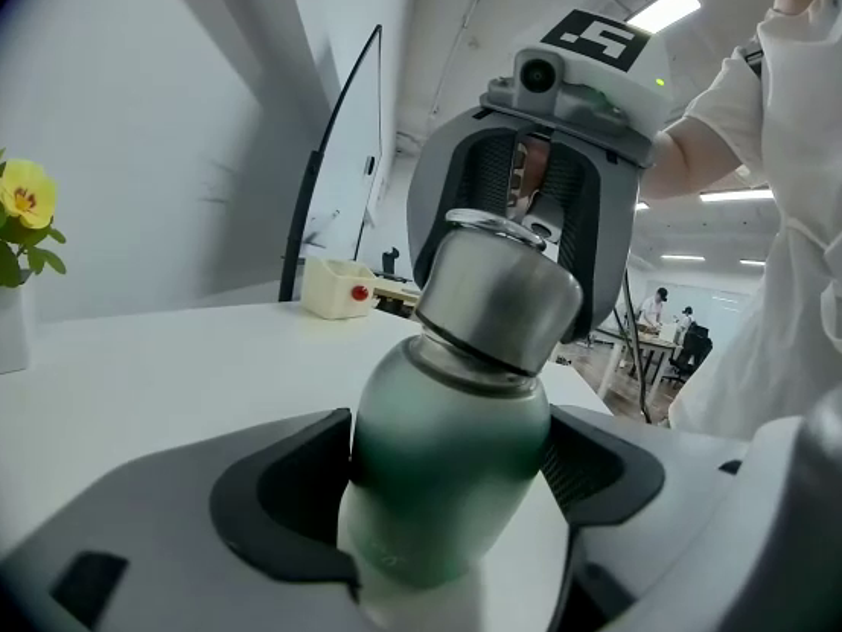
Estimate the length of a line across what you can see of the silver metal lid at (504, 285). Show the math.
Actual size ~ 3.7 cm
Endpoints: (467, 350), (528, 244)
Size in pixels = sqrt((528 - 467)**2 + (350 - 244)**2) = 122 px
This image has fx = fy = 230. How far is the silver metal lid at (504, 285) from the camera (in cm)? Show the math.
Distance = focal length * actual size / size in pixels = 230 * 3.7 / 122 = 7.0 cm
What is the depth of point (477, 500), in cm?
6.7
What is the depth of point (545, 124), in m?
0.098
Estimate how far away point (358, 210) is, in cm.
141.6
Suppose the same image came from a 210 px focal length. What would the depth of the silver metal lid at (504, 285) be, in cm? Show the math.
Distance = focal length * actual size / size in pixels = 210 * 3.7 / 122 = 6.4 cm
